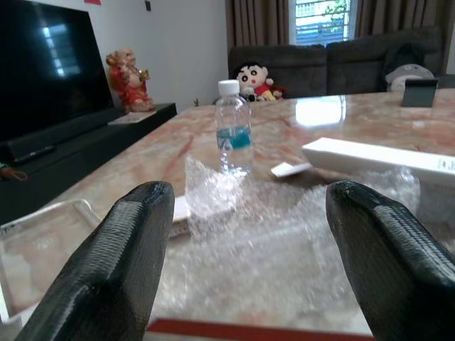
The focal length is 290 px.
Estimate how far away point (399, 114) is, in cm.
65.3
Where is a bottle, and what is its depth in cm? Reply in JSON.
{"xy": [232, 111], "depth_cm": 38.8}
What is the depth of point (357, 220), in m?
0.078
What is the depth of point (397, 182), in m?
0.251
